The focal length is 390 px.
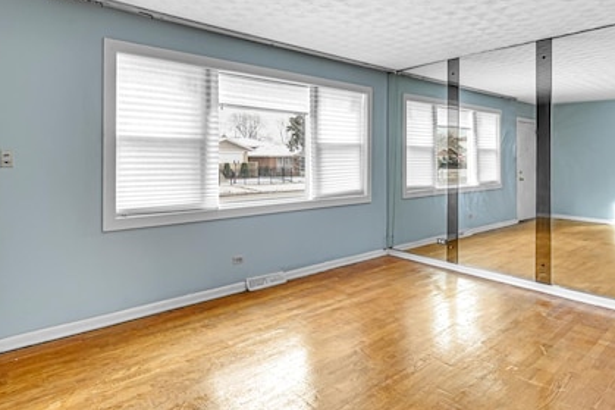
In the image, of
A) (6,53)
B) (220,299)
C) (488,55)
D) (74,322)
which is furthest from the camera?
(488,55)

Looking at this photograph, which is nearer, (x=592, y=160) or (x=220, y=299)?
(x=220, y=299)

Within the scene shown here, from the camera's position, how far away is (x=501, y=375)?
264 centimetres

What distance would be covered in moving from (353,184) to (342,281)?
1.31 metres

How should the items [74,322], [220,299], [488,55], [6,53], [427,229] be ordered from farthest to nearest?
[427,229]
[488,55]
[220,299]
[74,322]
[6,53]

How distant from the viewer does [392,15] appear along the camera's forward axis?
10.5 ft

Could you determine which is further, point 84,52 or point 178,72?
point 178,72

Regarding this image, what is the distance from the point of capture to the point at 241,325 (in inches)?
126

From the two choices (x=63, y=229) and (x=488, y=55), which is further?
(x=488, y=55)

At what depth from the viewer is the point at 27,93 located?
101 inches

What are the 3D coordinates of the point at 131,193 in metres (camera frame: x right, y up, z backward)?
(-1.49, 0.10, -3.13)

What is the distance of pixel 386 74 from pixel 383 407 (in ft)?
14.1

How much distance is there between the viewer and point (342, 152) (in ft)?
16.0

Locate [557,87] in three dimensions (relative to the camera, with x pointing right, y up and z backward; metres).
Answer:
(2.72, 1.31, -4.37)

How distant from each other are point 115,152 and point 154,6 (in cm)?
120

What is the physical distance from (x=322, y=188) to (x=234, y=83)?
166cm

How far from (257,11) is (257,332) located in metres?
2.57

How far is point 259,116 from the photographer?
3.99 m

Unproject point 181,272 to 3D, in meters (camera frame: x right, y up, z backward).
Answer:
(-1.16, -0.60, -3.48)

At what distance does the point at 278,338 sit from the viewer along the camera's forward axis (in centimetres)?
300

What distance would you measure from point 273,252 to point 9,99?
272 centimetres

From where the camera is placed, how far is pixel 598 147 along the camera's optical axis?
15.1 feet

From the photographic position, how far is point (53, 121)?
2.68m
